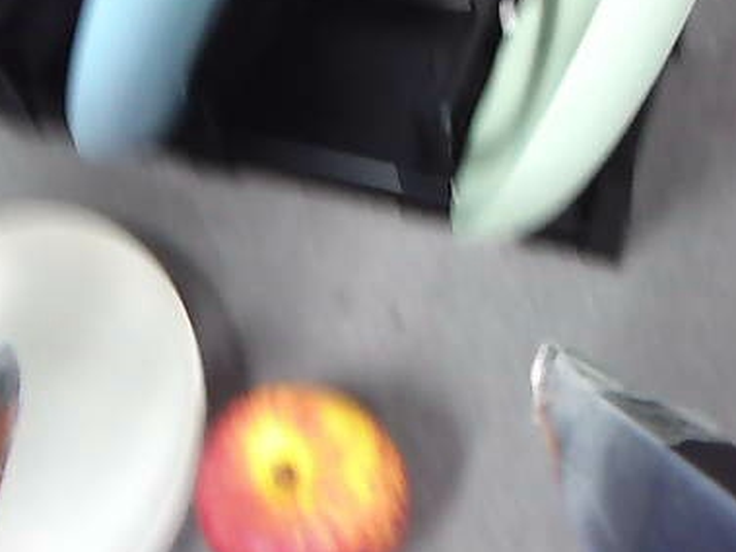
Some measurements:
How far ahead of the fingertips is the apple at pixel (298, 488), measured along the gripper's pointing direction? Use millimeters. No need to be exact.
116 mm
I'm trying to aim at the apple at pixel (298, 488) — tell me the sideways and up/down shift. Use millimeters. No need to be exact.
right by 6 mm, down by 117 mm
